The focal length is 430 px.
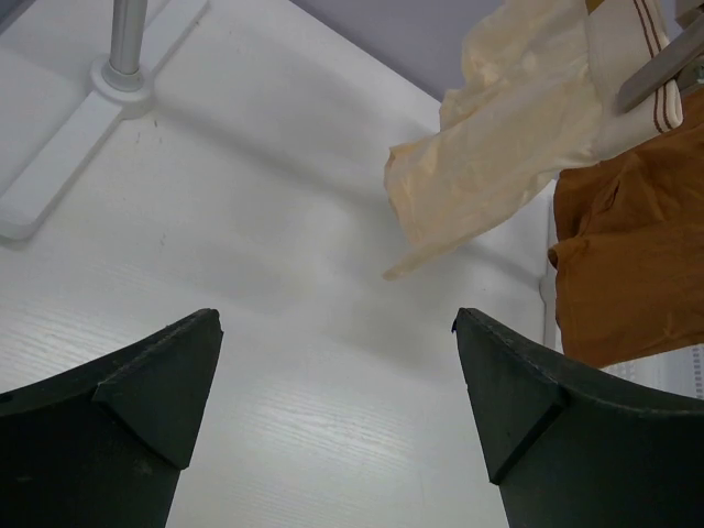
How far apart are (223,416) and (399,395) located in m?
0.190

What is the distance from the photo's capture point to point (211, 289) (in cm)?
41.7

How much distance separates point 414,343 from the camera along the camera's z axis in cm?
50.6

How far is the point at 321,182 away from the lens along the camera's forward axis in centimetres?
52.1

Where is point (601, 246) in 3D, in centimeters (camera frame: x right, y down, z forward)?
(24.5, -2.3, 42.6)

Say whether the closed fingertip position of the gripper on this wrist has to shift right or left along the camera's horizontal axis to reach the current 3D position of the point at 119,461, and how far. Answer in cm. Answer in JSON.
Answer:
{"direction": "left", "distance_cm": 4.2}

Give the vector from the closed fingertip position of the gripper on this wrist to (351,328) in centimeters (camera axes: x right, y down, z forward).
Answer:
(0.2, 4.8, 32.6)

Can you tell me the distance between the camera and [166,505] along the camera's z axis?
109 mm

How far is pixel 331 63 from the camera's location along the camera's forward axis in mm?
597

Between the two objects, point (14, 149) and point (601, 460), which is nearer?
point (601, 460)

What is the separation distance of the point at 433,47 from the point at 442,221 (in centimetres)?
37.7

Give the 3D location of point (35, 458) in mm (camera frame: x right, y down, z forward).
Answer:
(-48, 28, 64)

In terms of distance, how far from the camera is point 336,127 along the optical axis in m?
0.562

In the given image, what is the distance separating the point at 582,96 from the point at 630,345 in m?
0.220

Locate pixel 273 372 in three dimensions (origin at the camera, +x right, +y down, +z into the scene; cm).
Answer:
(-8.0, 10.0, 42.0)

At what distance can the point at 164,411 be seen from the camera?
0.351 feet

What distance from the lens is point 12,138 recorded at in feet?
1.220

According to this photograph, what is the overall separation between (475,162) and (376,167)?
230mm

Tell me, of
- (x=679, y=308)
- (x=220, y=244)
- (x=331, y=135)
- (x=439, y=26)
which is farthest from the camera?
(x=439, y=26)

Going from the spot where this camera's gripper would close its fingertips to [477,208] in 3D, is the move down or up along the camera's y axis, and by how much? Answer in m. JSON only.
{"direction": "up", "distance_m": 0.066}

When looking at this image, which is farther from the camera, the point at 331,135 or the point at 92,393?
the point at 331,135

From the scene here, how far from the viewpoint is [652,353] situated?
1.183 ft

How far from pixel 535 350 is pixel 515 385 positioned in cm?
1.1

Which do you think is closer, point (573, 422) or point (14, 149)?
point (573, 422)

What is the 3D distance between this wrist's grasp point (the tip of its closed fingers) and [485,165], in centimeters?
25.2

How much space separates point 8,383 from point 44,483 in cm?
33.8

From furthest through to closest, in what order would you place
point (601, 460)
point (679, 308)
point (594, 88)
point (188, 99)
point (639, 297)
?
point (188, 99), point (639, 297), point (679, 308), point (594, 88), point (601, 460)
